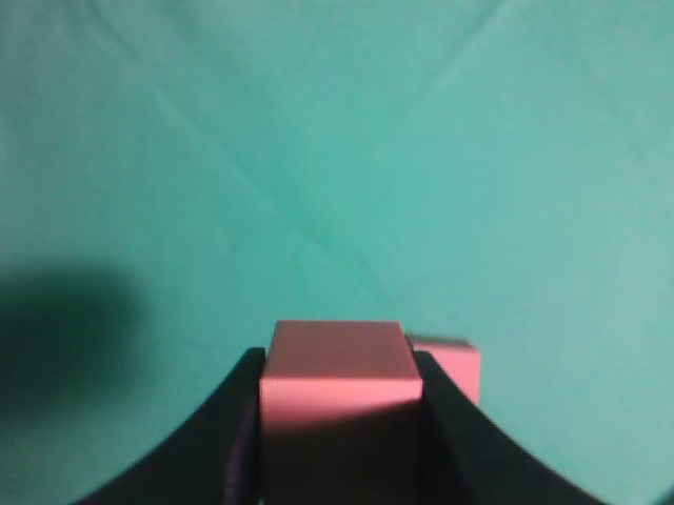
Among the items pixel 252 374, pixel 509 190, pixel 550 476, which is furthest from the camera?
pixel 509 190

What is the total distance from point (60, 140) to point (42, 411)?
14.2 centimetres

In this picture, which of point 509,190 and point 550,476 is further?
point 509,190

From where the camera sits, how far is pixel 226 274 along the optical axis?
0.887 feet

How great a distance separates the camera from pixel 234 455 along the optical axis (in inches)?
3.28

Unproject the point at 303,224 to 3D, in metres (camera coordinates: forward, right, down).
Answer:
(0.269, -0.019, -0.005)

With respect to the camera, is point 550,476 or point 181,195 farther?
point 181,195

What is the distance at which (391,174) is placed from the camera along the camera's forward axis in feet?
0.878

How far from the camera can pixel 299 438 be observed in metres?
0.099

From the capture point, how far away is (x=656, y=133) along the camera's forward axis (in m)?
0.266

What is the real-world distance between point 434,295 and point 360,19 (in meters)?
0.148

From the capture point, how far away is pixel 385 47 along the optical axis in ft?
0.882

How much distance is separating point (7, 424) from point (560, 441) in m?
0.285

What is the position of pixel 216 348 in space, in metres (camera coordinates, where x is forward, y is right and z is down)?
(0.269, -0.064, 0.060)

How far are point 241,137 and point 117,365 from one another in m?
0.135

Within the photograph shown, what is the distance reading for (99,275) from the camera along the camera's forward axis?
0.890 feet

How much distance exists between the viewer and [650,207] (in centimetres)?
26.6

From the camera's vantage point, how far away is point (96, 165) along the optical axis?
274 mm

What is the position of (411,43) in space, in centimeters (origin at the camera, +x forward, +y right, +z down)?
(26.8, 3.7, -9.8)

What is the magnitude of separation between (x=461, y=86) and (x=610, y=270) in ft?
0.396

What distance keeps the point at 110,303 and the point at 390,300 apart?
14.6cm

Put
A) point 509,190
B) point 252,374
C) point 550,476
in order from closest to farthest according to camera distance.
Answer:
point 550,476, point 252,374, point 509,190

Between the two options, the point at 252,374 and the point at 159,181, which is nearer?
the point at 252,374
